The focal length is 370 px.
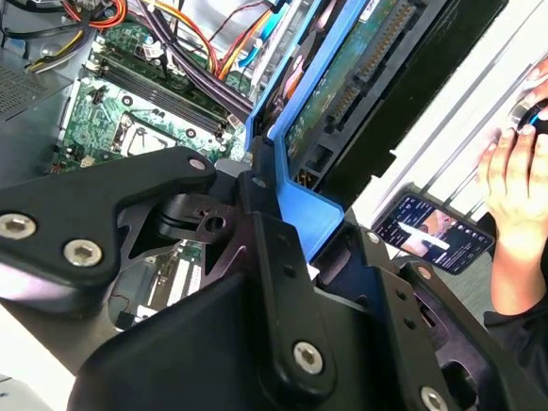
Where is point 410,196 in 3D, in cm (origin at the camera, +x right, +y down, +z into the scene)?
(17.2, -1.1, 47.1)

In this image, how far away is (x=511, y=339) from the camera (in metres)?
0.609

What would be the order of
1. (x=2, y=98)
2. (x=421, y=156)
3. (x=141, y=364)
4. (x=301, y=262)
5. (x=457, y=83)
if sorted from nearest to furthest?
(x=141, y=364) < (x=301, y=262) < (x=2, y=98) < (x=457, y=83) < (x=421, y=156)

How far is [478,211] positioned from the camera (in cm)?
50.2

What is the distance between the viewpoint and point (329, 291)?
0.403ft

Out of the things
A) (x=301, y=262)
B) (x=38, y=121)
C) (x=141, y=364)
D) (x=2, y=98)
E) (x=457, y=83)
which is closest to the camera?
(x=141, y=364)

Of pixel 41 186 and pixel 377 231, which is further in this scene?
pixel 377 231

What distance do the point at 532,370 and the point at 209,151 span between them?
22.55 inches

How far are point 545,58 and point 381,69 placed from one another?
15.48 inches

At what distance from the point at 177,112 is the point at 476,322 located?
1.174 feet

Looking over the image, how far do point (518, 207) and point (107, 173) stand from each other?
1.580ft

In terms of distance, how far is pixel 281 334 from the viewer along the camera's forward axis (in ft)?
0.216

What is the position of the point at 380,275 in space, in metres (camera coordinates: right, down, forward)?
(0.028, 0.019, 0.100)

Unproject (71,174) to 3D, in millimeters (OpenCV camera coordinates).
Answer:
(-45, -7, 81)

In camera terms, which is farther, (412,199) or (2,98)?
(412,199)

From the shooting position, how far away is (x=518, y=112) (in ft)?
1.406

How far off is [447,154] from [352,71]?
15.25 inches

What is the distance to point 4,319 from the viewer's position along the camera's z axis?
0.203 ft

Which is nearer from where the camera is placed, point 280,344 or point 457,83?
point 280,344

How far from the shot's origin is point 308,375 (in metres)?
0.061

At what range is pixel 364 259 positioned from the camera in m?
0.112

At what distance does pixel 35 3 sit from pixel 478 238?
0.588 metres

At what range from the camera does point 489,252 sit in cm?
56.0
